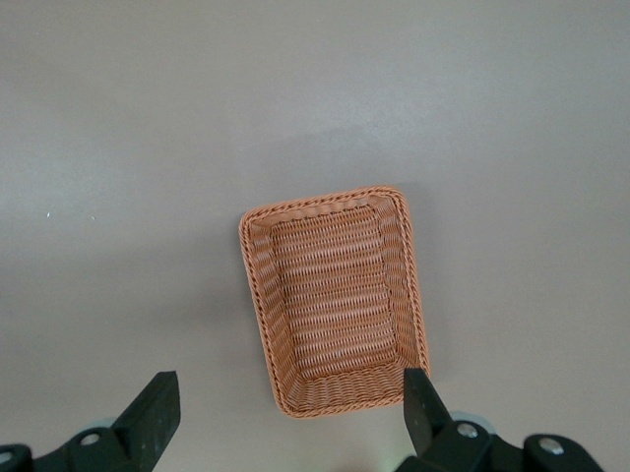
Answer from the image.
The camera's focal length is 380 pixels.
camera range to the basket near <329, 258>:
60.9 cm
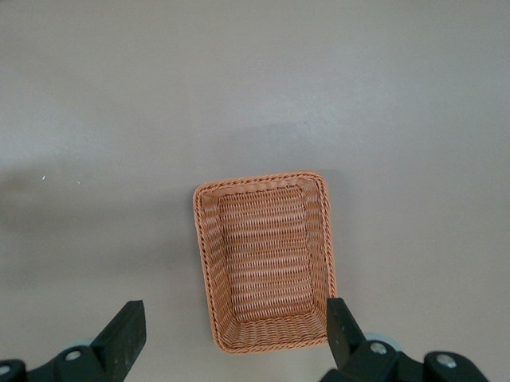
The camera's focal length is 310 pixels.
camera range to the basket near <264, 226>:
62.0 cm
